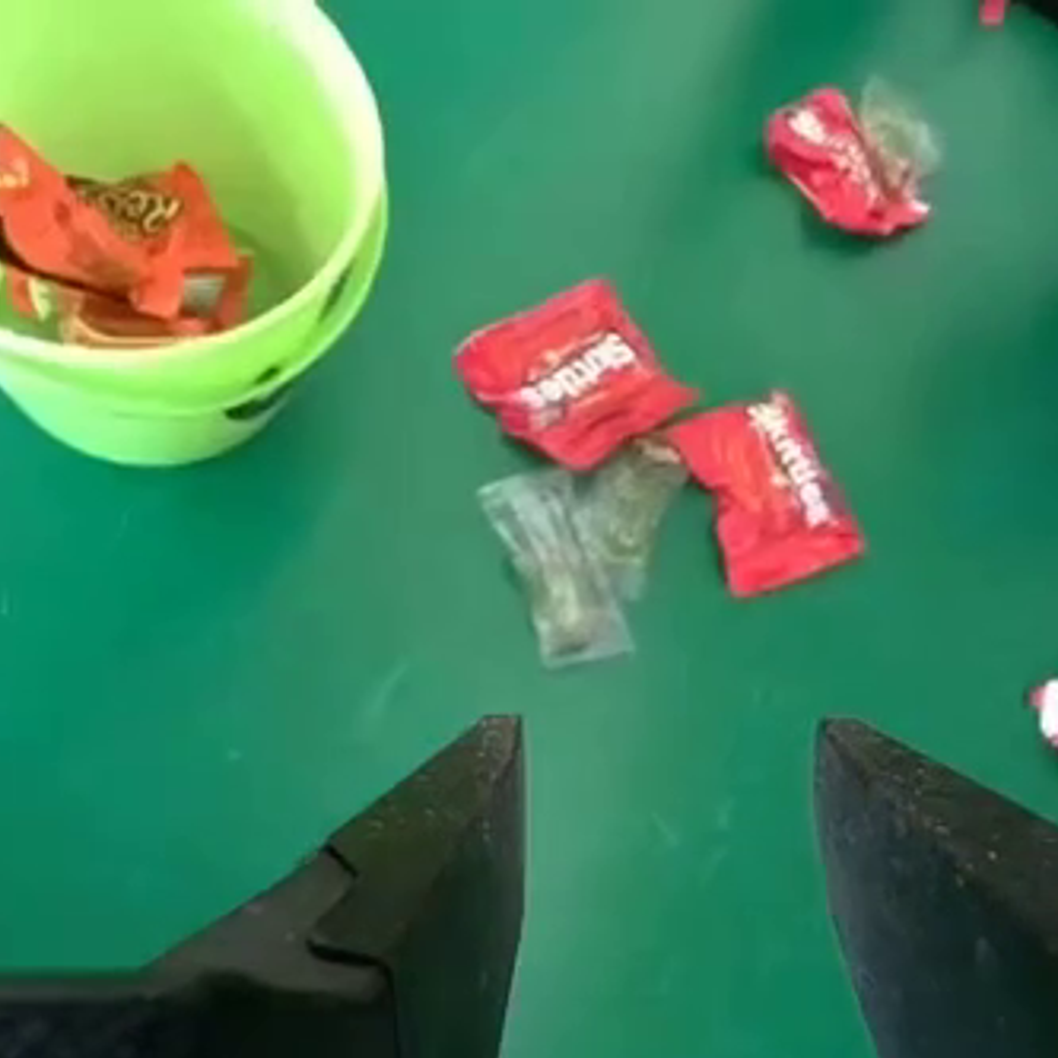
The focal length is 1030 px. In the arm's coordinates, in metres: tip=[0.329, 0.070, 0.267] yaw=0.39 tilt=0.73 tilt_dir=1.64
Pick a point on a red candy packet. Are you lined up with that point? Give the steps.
Red candy packet: at (576, 386)
Spot straight below the gripper: (400, 889)
Gap right in the image ≈ 0.059 m
Gap up in the image ≈ 0.196 m
Image right, in the arm's axes = (cos(yaw), sin(yaw)) = (cos(0.39), sin(0.39)) = (0.925, 0.380)
Image up, in the arm's axes = (-sin(yaw), cos(yaw)) = (-0.380, 0.925)
Move = gap right × image right + gap up × image up = 0.059 × (0.925, 0.380) + 0.196 × (-0.380, 0.925) = (-0.020, 0.204) m
Target = tip + move = (0.329, 0.070) + (-0.020, 0.204) = (0.309, 0.274) m
Length of the move = √((-0.020)² + 0.204²) = 0.205 m
Lined up (within 0.02 m)? 0.205 ≥ 0.02, so no
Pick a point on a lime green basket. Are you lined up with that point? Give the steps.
Lime green basket: at (138, 84)
Spot straight below the gripper: (400, 889)
Gap right in the image ≈ -0.110 m
Gap up in the image ≈ 0.256 m
Image right, in the arm's axes = (cos(yaw), sin(yaw)) = (cos(0.39), sin(0.39)) = (0.925, 0.380)
Image up, in the arm's axes = (-sin(yaw), cos(yaw)) = (-0.380, 0.925)
Move = gap right × image right + gap up × image up = -0.110 × (0.925, 0.380) + 0.256 × (-0.380, 0.925) = (-0.199, 0.195) m
Target = tip + move = (0.329, 0.070) + (-0.199, 0.195) = (0.130, 0.265) m
Length of the move = √((-0.199)² + 0.195²) = 0.279 m
Lined up (within 0.02 m)? 0.279 ≥ 0.02, so no
